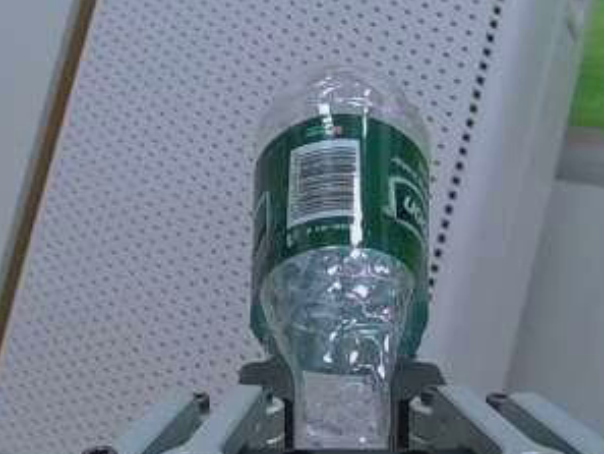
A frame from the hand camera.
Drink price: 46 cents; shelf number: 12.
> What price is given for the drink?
46 cents
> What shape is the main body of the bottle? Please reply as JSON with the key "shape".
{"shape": "cylindrical"}
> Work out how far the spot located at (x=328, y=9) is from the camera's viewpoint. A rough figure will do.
82 cm.
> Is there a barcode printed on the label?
Yes, there is a barcode on the label.
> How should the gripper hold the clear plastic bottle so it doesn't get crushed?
Gently, without squeezing hard.
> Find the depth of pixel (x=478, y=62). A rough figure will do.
73 cm.
